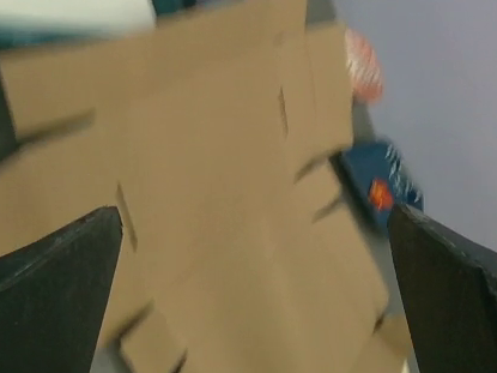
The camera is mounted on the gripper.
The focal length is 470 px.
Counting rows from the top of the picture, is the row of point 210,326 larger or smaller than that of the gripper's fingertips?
larger
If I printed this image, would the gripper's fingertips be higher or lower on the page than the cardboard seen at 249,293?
higher
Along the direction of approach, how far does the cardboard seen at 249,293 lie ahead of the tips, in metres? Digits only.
0.136
